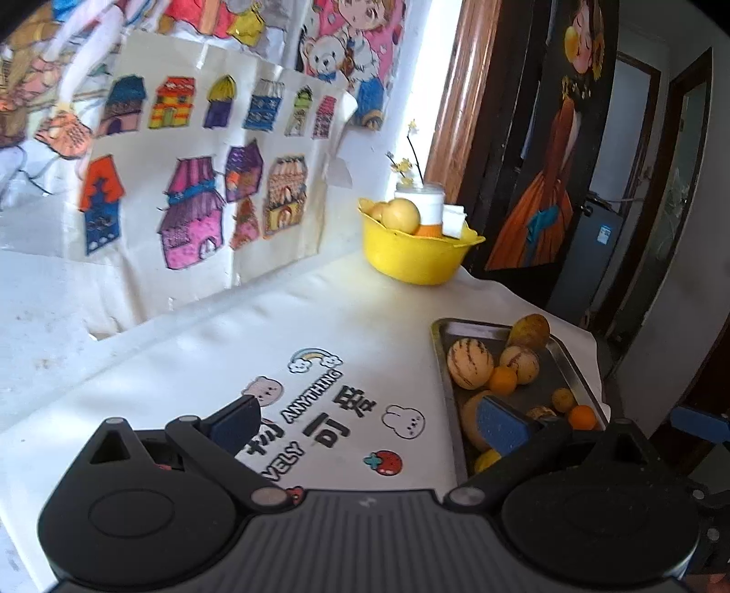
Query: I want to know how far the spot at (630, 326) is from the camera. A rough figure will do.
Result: 1860 mm
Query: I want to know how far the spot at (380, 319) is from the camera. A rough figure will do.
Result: 450 mm
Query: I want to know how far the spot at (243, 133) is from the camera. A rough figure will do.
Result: 294 mm
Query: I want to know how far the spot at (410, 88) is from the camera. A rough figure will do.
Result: 539 mm
